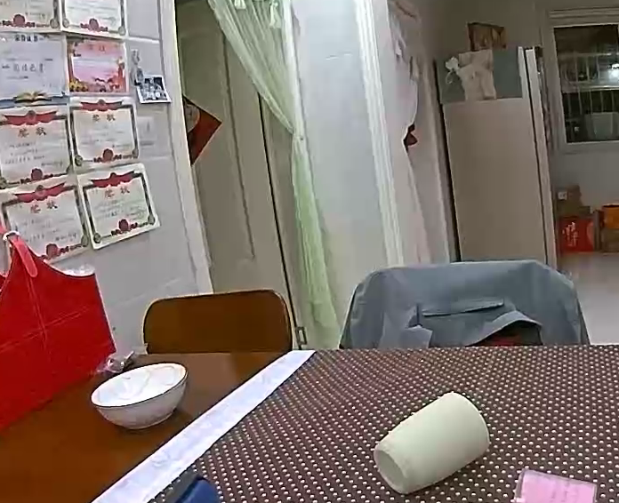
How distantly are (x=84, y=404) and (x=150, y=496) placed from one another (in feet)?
1.42

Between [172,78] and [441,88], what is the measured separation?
256.0 centimetres

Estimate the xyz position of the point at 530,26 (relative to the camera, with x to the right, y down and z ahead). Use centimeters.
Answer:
(188.7, -212.5, 444.3)

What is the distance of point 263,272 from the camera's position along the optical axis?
2.73 metres

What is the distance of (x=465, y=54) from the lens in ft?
12.13

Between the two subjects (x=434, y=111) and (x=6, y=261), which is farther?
(x=434, y=111)

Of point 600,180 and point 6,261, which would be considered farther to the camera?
point 600,180

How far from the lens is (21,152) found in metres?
1.24

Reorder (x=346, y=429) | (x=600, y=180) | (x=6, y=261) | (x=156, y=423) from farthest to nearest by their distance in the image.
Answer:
(x=600, y=180)
(x=6, y=261)
(x=156, y=423)
(x=346, y=429)

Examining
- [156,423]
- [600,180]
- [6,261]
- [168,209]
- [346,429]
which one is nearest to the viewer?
[346,429]

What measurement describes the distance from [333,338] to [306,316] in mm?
176

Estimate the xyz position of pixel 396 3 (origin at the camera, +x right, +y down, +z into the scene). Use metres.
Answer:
(0.435, -1.468, 2.976)

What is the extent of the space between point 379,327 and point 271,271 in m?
1.59

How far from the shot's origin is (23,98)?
1.24 m

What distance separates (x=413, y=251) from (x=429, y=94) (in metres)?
1.38

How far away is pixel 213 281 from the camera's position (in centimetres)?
273.2

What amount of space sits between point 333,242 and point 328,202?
195 millimetres

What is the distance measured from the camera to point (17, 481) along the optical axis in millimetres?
691

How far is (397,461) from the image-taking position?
493mm

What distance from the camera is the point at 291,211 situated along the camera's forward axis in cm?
267.1

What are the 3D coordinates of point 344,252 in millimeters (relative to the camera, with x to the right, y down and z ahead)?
(170, 6, 2665)

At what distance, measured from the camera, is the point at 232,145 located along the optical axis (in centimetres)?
264.0

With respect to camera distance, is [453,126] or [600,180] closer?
[453,126]
